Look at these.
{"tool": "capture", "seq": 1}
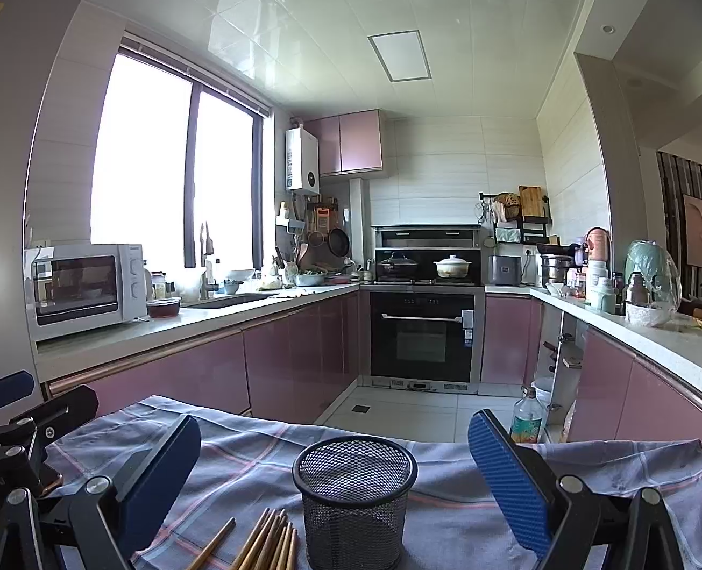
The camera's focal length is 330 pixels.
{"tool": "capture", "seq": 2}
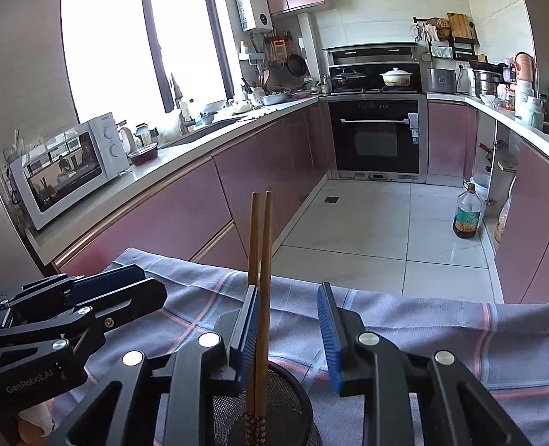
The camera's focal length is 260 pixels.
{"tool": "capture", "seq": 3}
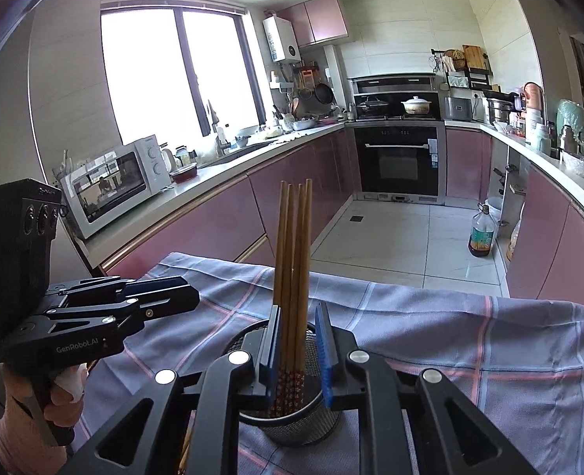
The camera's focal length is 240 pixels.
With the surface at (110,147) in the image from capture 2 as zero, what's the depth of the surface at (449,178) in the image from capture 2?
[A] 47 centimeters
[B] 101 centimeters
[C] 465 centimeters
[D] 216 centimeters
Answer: B
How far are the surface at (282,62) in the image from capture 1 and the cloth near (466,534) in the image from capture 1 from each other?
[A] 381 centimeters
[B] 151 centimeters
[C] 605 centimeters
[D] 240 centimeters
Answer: D
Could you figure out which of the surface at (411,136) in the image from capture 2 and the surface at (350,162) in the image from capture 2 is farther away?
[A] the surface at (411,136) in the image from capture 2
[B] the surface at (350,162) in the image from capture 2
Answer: B
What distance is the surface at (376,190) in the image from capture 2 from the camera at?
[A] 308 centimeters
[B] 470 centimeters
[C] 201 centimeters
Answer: C
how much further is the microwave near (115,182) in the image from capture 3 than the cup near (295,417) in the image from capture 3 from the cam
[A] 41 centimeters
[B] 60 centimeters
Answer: B
